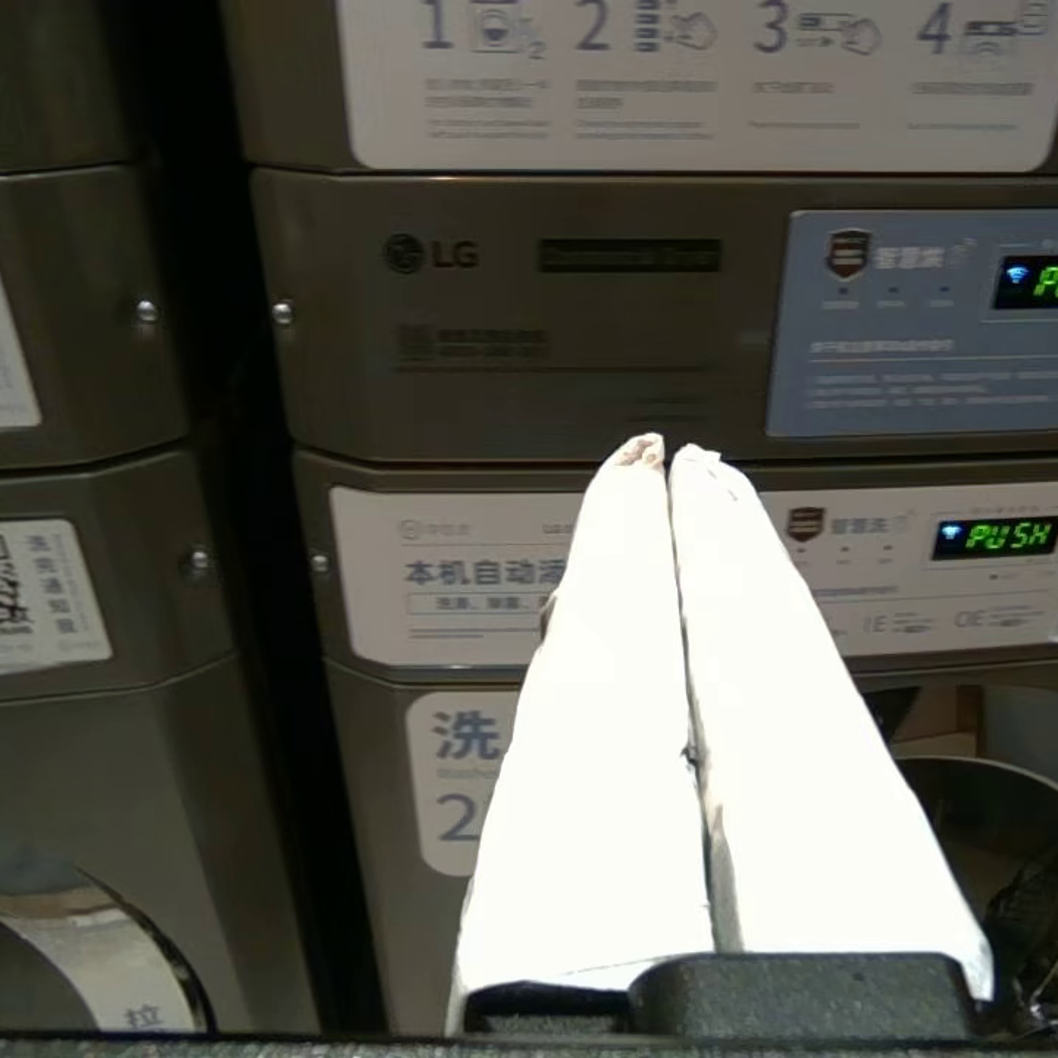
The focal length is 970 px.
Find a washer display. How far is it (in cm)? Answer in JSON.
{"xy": [952, 318], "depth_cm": 43.1}
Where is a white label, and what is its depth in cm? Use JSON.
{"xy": [867, 85], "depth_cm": 37.9}
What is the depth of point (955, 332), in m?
0.436
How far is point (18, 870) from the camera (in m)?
0.583
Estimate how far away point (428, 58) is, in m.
0.365
